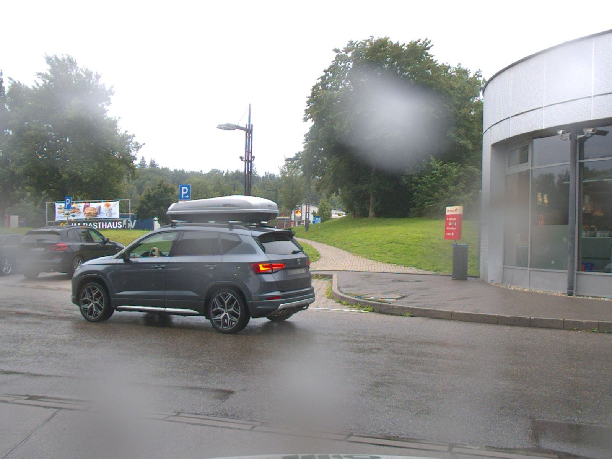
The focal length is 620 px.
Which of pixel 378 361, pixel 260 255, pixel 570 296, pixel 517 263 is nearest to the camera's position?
pixel 378 361

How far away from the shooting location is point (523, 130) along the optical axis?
1518 cm

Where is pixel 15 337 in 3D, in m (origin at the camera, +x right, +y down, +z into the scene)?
(-4.06, 1.45, 8.60)

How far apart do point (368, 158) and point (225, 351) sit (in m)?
37.7

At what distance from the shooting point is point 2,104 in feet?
169

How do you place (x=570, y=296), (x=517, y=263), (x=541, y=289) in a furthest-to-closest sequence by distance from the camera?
(x=517, y=263) → (x=541, y=289) → (x=570, y=296)

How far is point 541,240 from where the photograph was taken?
1524 centimetres

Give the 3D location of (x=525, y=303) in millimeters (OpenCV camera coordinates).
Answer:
(4183, 1336, 11817)

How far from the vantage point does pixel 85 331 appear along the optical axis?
934 centimetres

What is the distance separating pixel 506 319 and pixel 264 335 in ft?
13.5

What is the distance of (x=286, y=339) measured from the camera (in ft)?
28.6

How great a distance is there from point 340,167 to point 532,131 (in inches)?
1386

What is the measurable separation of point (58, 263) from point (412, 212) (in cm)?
2942

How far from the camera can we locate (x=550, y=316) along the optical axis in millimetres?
10250

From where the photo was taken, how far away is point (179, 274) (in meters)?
9.56

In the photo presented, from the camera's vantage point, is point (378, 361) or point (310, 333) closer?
point (378, 361)

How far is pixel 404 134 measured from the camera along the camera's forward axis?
146 ft

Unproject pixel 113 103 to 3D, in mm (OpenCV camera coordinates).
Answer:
(-16623, -10366, 53199)

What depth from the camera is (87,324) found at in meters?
10.0

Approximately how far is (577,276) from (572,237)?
827mm

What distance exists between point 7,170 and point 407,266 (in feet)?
129

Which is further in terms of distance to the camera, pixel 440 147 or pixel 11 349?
pixel 440 147

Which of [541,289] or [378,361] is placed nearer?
[378,361]
